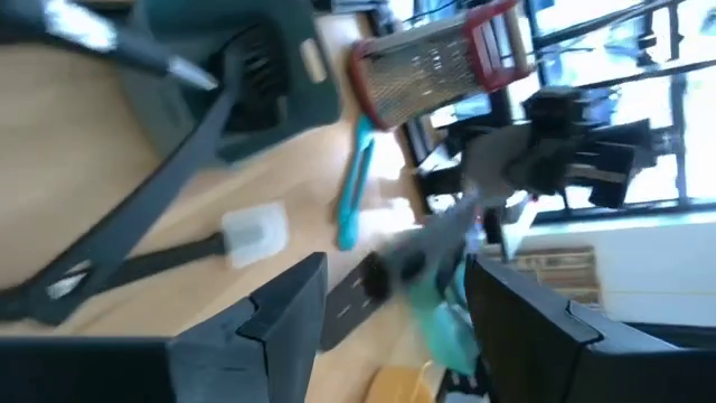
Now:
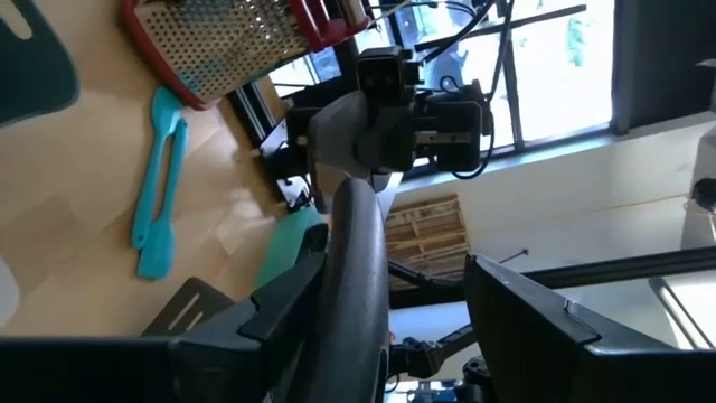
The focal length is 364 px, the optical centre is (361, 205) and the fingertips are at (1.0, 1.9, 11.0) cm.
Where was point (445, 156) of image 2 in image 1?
[597, 189]
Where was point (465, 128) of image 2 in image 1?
[622, 168]
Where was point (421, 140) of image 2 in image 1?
[573, 172]
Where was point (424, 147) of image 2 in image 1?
[576, 179]
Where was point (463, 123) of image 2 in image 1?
[621, 163]
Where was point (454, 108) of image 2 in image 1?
[614, 148]
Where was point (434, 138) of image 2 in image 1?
[588, 172]
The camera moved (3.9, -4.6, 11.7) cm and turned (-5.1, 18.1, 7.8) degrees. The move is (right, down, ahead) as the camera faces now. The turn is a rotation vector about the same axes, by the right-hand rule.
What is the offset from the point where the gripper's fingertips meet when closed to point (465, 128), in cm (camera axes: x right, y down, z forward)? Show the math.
Match in image 1: (622, 168)
Lens distortion: small
Without the rotation = (622, 168) rotated by (5.1, -18.1, -7.8) degrees = (471, 119)
Disparity in y = 119 - 128 = -9 px, too small to triangulate
Estimated depth ~ 33.6 cm
Right of the camera = (x - centre x) * depth / focal length = (465 - 361) * 33.6 / 364 = 9.6 cm
Down from the camera = (y - centre y) * depth / focal length = (128 - 205) * 33.6 / 364 = -7.1 cm
Offset = (right, down, depth) - fingertips = (9.6, -7.1, 33.6) - (1.0, 1.9, 11.0) = (8.6, -9.0, 22.6) cm
Would closing now pinch that exact spot? no
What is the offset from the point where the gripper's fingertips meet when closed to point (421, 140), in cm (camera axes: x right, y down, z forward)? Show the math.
Match in image 1: (573, 172)
Lens distortion: small, but there's too little parallax to triangulate reliably
Estimated depth ~ 35.2 cm
Right of the camera = (x - centre x) * depth / focal length = (421 - 361) * 35.2 / 364 = 5.8 cm
Down from the camera = (y - centre y) * depth / focal length = (140 - 205) * 35.2 / 364 = -6.3 cm
Offset = (right, down, depth) - fingertips = (5.8, -6.3, 35.2) - (1.0, 1.9, 11.0) = (4.8, -8.2, 24.2) cm
Would closing now pinch that exact spot? no
